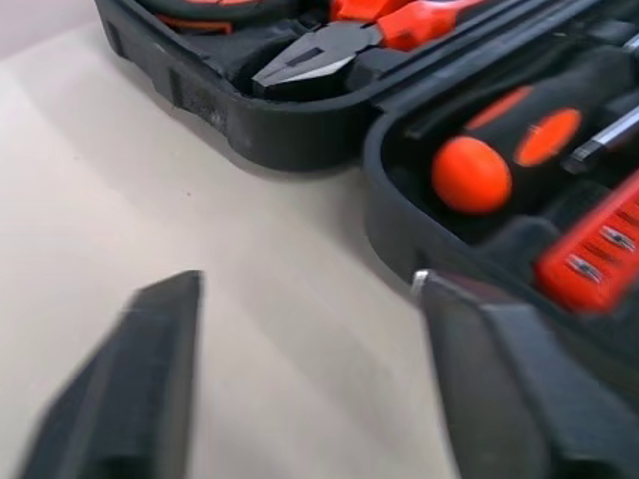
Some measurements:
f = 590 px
<question>How far does the camera sit from the spot at pixel [611, 270]?</question>
<answer>Roughly 14.2 cm.</answer>
<question>Judging from the image, how far is the spot at pixel [597, 254] from the spot at pixel [611, 270]?</question>
<answer>Roughly 0.5 cm.</answer>
<question>Find the real distance, not the image one, between the spot at pixel [127, 73] and the spot at pixel [278, 215].</question>
<answer>Roughly 10.6 cm.</answer>
<question>Give me the depth of the spot at pixel [278, 215].</question>
<answer>Roughly 18.0 cm.</answer>
<question>Which sits further from the lens, the spot at pixel [384, 169] or the spot at pixel [127, 73]?</question>
<answer>The spot at pixel [127, 73].</answer>
<question>Which is further off, the spot at pixel [202, 197] or the spot at pixel [597, 254]?</question>
<answer>The spot at pixel [202, 197].</answer>
<question>please estimate depth for the spot at pixel [530, 173]</question>
<answer>Roughly 16.7 cm.</answer>
<question>How far are the spot at pixel [202, 197] and the spot at pixel [384, 169] from each other?</question>
<answer>Roughly 5.9 cm.</answer>
